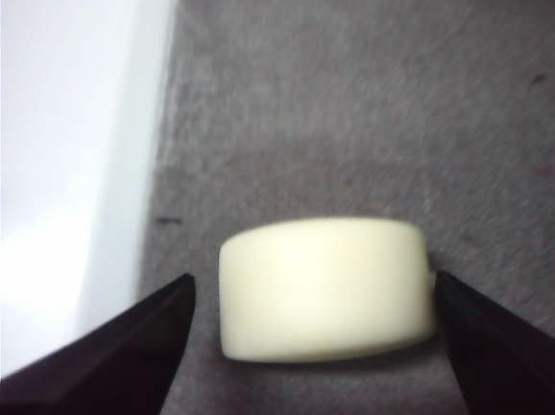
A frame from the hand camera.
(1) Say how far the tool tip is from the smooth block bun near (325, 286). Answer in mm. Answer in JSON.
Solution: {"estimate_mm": 15}
